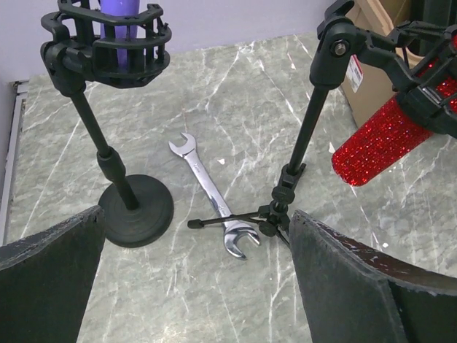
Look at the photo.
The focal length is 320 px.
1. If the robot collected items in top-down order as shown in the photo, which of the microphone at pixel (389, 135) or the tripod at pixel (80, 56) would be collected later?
the microphone
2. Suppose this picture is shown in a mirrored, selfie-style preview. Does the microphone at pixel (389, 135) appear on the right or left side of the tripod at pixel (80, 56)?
left
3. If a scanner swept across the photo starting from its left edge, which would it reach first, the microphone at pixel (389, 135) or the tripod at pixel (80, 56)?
the tripod
